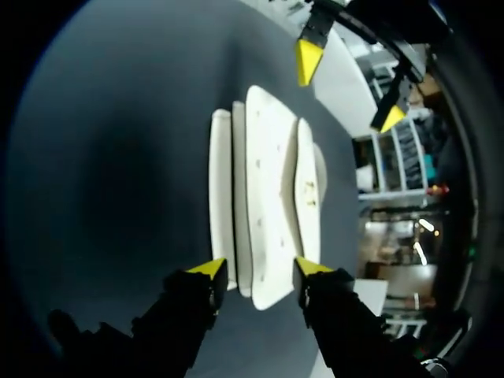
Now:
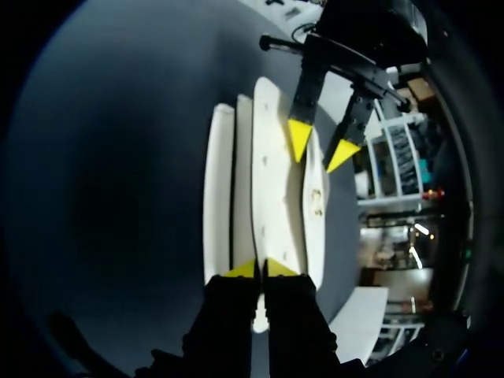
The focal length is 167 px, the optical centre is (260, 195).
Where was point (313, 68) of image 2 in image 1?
moved
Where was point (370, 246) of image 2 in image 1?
[375, 240]
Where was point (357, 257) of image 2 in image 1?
[360, 251]
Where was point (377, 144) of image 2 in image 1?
[383, 138]
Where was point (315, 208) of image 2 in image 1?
[308, 199]
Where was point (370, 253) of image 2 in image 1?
[375, 248]
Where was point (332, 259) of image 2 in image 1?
[331, 250]
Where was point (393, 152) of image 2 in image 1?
[398, 147]
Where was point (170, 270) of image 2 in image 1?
[181, 253]
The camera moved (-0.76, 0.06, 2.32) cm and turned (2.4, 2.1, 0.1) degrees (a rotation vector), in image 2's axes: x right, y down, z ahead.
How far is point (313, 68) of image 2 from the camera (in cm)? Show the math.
Same point in image 1: it moved, so can't triangulate
Depth by eye ≈ 10.6 cm
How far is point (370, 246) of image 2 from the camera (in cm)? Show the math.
Same point in image 1: (375, 240)
Lens distortion: too large to triangulate
Depth by eye ≈ 314.1 cm
